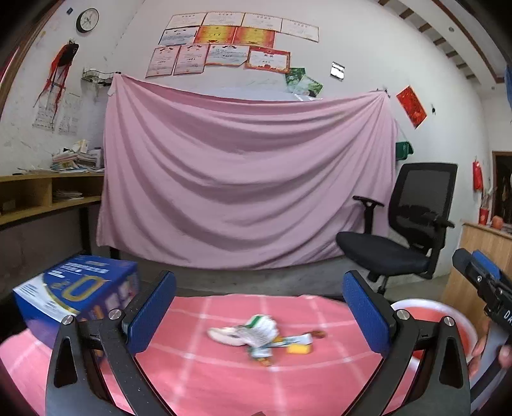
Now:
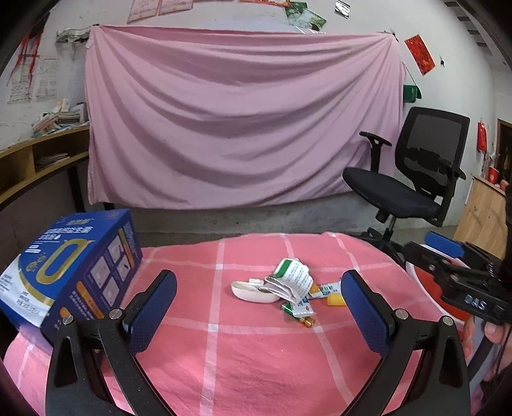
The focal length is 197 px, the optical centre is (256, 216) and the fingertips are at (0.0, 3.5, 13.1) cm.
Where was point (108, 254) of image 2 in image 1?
[119, 292]
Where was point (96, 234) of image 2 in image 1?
[111, 276]
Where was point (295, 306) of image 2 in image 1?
[257, 350]
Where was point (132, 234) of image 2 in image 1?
[137, 281]
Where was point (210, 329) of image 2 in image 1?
[186, 356]
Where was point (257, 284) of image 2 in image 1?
[230, 331]
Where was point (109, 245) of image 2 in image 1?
[120, 286]
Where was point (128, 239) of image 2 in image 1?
[134, 284]
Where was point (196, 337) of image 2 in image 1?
[174, 359]
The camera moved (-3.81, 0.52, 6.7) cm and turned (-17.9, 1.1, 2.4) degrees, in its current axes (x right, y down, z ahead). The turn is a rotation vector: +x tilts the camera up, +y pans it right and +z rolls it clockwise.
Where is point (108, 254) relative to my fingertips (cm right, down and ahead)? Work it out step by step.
Same point in image 1: (119, 292)
Lens distortion: too large to triangulate
Estimated depth ≈ 14.8 cm
Right of the camera ≈ -14.4 cm
Down from the camera ≈ 3.7 cm
Offset = (right, down, depth) − fingertips = (-14.4, 3.7, 14.8) − (0.0, 3.5, 13.1) = (-14.4, 0.2, 1.7) cm
If I closed now, would that point be between the fingertips? no
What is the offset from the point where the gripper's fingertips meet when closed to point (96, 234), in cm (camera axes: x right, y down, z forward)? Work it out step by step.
Same point in image 1: (111, 276)
Lens distortion: too large to triangulate
Estimated depth ≈ 14.5 cm
Right of the camera ≈ -15.8 cm
Down from the camera ≈ 1.8 cm
Offset = (right, down, depth) − fingertips = (-15.8, 1.8, 14.5) − (0.0, 3.5, 13.1) = (-15.8, -1.7, 1.4) cm
If I closed now, would that point be between the fingertips? no
